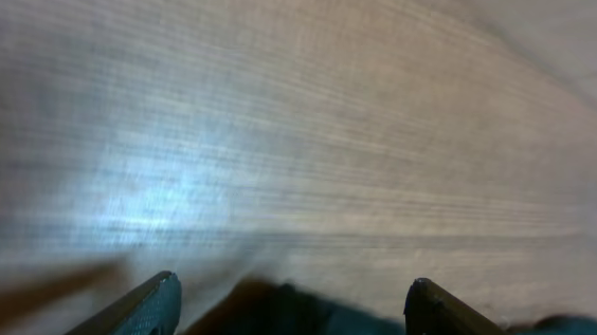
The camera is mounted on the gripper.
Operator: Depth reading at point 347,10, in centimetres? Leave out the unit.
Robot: 17.9
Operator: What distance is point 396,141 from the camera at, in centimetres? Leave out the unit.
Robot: 19.4
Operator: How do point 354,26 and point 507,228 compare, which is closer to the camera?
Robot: point 354,26
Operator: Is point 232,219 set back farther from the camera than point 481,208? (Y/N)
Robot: N
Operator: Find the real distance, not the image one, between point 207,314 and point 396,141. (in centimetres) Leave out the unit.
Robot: 13.1
